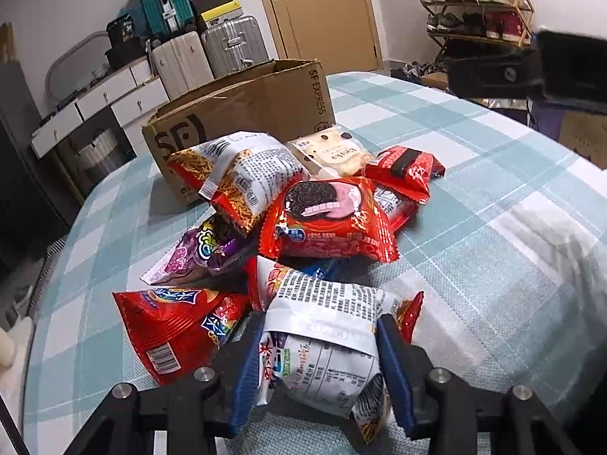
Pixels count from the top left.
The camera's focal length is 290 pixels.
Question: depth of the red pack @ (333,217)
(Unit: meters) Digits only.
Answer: 0.165

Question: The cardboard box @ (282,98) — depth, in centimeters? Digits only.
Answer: 31.4

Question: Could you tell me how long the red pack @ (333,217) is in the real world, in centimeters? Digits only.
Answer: 7.5

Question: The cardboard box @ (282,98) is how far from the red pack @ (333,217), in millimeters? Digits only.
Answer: 229

